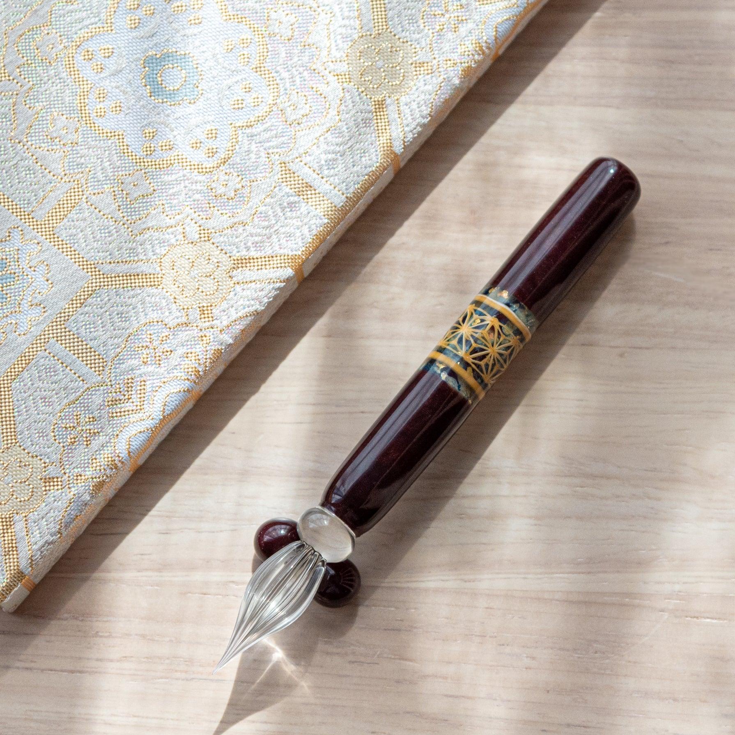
**Question:** Check whether the distance from the camera to point <289, 270> is below 10 centimetres.
**Answer:** No

**Question:** Can you tell how far the dark brown glass pen is from the camera? Don't use digits.
**Answer:** Twenty-five centimetres

**Question:** Tell me the distance between the camera and point <620, 675>. Don't use digits.
**Answer:** Twenty-six centimetres

**Question:** camera to the spiral glass nib at <276, 596> distance pls
Don't use digits.
**Answer:** Twenty-five centimetres

